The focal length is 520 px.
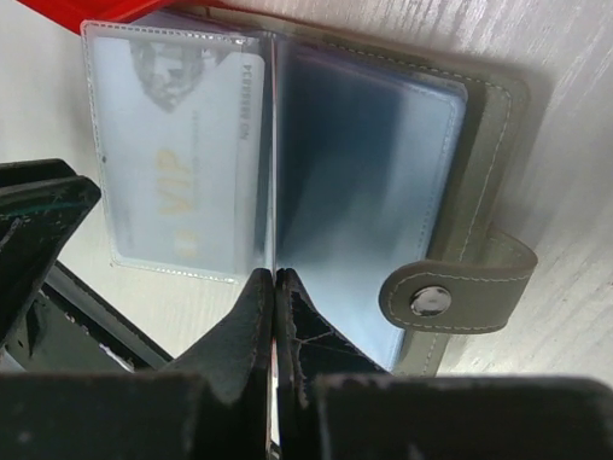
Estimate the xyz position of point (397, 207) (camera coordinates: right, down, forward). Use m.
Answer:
(0.027, -0.007, 0.158)

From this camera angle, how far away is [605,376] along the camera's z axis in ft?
0.497

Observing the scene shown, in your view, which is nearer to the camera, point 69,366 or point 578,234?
point 578,234

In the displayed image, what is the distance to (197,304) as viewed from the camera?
0.820 feet

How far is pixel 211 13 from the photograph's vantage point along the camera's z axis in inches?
6.52

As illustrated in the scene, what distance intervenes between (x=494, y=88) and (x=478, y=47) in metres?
0.011

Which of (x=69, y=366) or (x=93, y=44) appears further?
(x=69, y=366)

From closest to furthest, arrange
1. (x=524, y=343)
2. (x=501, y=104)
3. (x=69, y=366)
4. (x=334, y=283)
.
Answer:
(x=501, y=104) < (x=524, y=343) < (x=334, y=283) < (x=69, y=366)

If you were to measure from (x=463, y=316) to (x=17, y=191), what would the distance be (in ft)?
0.541

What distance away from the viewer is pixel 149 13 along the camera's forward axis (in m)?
0.160

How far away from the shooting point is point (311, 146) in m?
0.164

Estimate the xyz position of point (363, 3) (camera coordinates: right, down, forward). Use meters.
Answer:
(0.015, -0.062, 0.141)

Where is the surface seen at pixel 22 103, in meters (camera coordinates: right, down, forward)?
(-0.145, -0.065, 0.256)

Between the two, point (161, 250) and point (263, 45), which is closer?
point (263, 45)

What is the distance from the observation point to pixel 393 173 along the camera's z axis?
0.154m

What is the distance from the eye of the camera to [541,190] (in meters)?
0.138

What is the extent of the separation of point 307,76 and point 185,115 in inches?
1.59

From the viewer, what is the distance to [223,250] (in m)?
0.189

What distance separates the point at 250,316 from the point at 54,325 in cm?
29.6

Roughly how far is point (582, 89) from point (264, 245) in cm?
11.1

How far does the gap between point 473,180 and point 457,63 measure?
3.1 centimetres

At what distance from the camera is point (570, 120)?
5.00 inches

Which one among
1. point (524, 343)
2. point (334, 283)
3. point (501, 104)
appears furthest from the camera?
point (334, 283)
